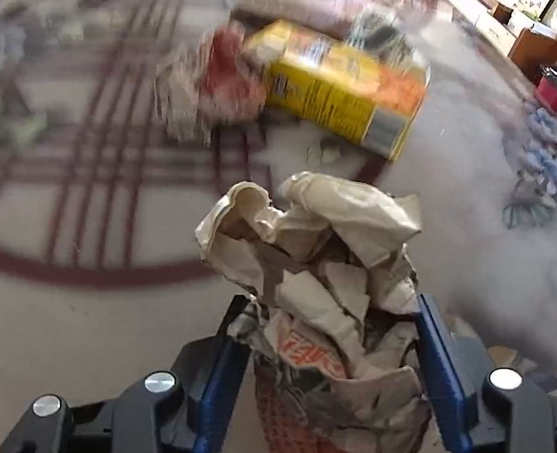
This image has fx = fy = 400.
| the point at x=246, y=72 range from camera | 23.5 centimetres |
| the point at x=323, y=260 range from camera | 8.7 centimetres |
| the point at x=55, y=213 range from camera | 19.7 centimetres |
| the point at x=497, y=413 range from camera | 6.5 centimetres |
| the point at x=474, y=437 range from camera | 5.9 centimetres |
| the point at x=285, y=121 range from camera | 27.3 centimetres |
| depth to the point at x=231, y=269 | 9.2 centimetres |
